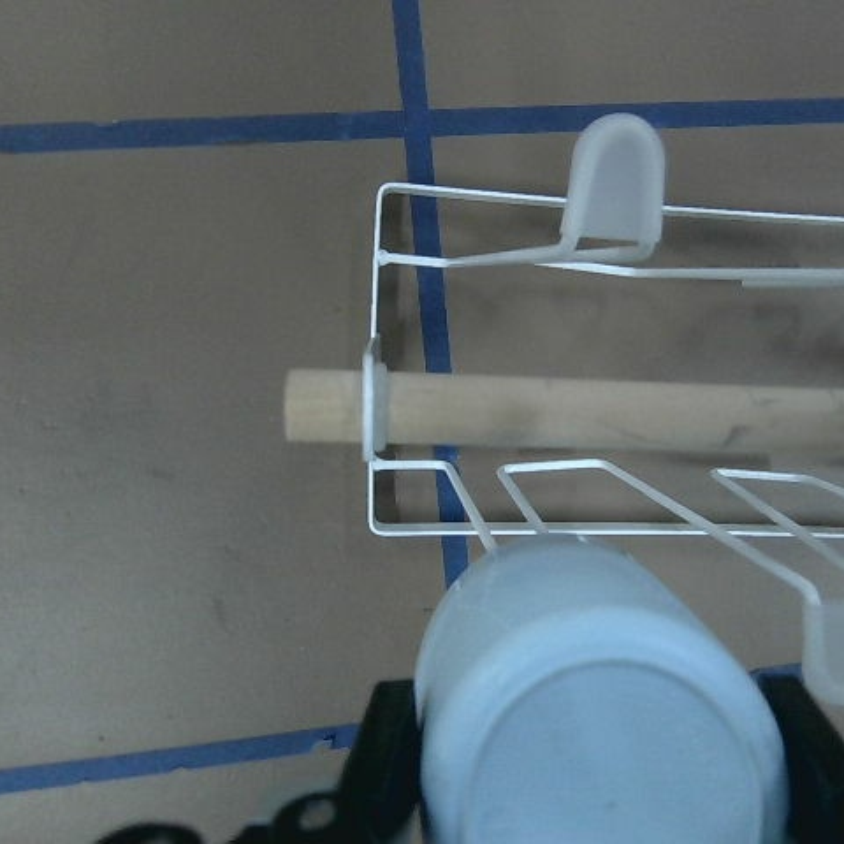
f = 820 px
What's the distance from the claw tips to the cup near (598, 704)? (Unit: cm)
Answer: 3.8 centimetres
